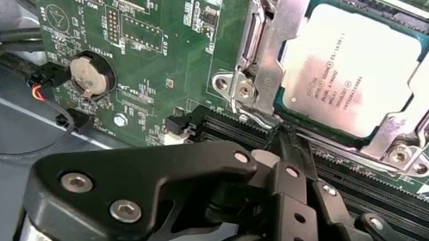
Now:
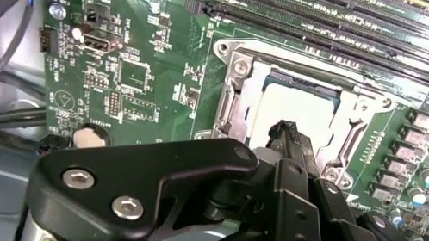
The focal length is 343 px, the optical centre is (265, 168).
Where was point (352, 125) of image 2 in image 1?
out of view
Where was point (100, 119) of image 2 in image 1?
[99, 46]
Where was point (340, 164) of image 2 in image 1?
[417, 142]
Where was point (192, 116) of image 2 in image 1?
[210, 51]
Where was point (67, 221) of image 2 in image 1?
on the gripper
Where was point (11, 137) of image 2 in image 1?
[22, 62]
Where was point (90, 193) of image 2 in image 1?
on the gripper
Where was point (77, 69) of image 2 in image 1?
out of view
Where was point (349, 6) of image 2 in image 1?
out of view
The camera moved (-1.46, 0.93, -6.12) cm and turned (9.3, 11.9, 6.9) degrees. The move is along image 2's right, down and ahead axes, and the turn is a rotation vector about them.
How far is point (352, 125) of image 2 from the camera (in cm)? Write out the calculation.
In image 1: out of view, so can't triangulate
Depth: about 19.3 cm
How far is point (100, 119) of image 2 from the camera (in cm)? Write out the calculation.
In image 1: (99, 46)
Lens distortion: small
Without the rotation = (99, 46) rotated by (-9.3, -11.9, -6.9) degrees = (-3, 120)
Shift in x = -3 - 100 = -103 px
Pixels from centre = -3 - 265 = -268 px
Depth = (focal length * move right - pixels from centre * move ahead) / shift = (343 * (-1.46) - (-268) * (-6.12)) / (-103) = (-500.78 - 1640.16) / (-103) = -2140.94 / (-103) = 20.8 cm
